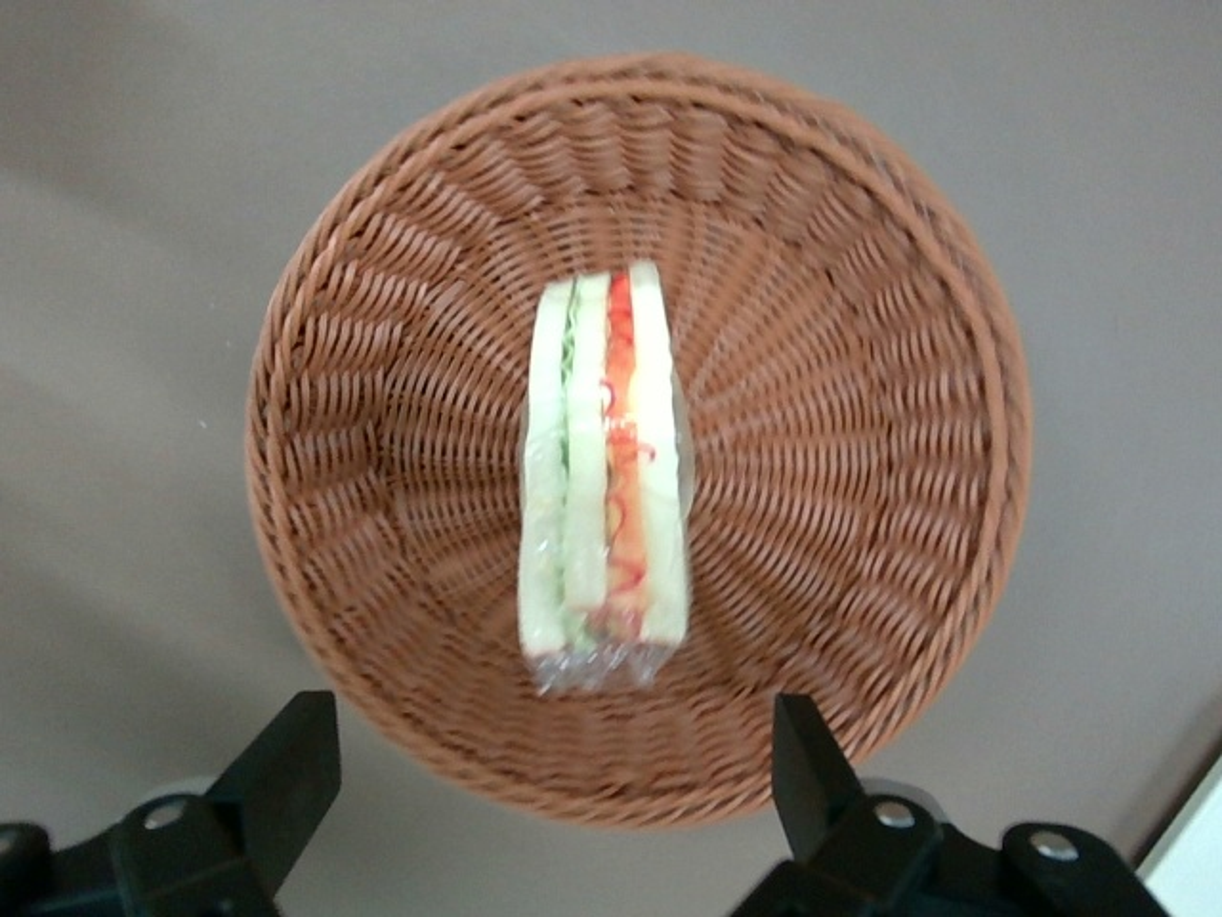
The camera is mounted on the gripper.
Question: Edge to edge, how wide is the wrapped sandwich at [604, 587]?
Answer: 49 millimetres.

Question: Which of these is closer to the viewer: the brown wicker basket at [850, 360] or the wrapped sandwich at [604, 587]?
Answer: The wrapped sandwich.

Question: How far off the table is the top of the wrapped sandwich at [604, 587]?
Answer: 130 millimetres.

